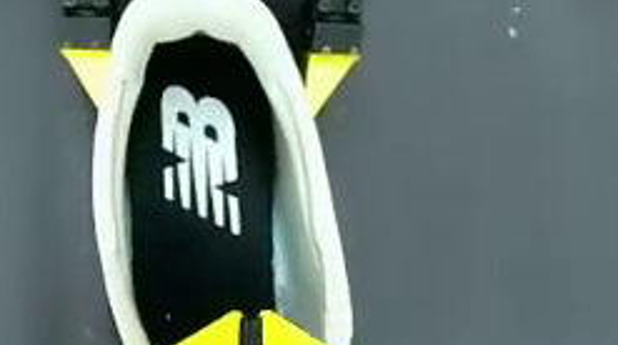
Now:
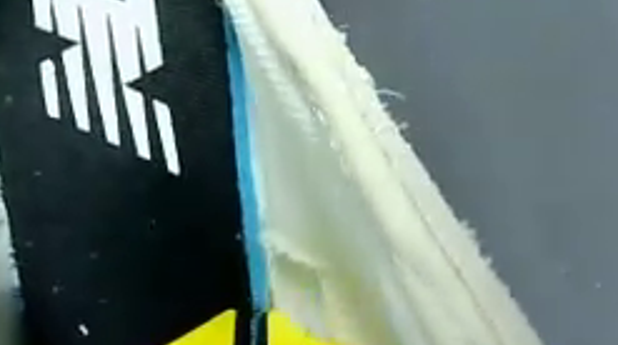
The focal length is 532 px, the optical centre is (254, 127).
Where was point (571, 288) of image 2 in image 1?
[423, 335]
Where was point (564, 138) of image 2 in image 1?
[429, 256]
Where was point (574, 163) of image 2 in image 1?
[432, 270]
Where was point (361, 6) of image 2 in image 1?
[333, 172]
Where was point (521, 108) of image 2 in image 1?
[409, 238]
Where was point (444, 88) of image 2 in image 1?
[369, 223]
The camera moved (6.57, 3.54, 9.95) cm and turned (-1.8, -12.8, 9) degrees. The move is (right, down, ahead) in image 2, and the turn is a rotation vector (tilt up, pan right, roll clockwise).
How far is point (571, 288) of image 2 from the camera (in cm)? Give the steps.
Same point in image 1: (423, 335)
Lens distortion: too large to triangulate
Estimated depth ≈ 11.9 cm
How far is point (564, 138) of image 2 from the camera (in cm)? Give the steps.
Same point in image 1: (429, 256)
Lens distortion: too large to triangulate
Estimated depth ≈ 12.3 cm
